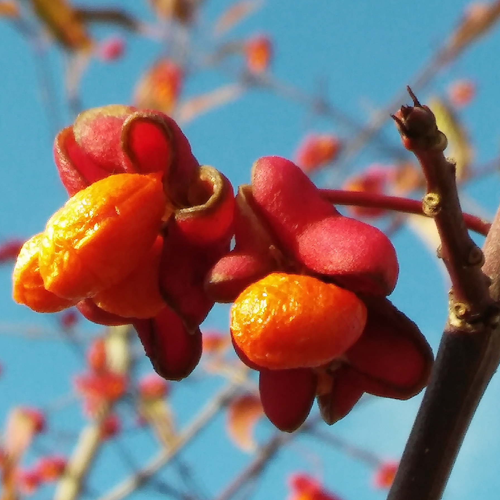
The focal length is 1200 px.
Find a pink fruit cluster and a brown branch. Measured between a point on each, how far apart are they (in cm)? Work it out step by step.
Pink fruit cluster: at (257, 254), depth ~ 6.5 cm
Brown branch: at (447, 217), depth ~ 5.8 cm
Difference across the image ~ 0.9 cm
Depth difference = 6.5 - 5.8 = 0.7 cm
Total distance = sqrt(difference across the image**2 + depth difference**2) = sqrt(0.9**2 + 0.7**2) = 1.1 cm
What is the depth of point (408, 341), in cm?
6.3
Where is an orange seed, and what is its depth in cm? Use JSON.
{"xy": [295, 321], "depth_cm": 6.0}
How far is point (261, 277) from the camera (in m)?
0.064
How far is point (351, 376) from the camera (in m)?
0.066
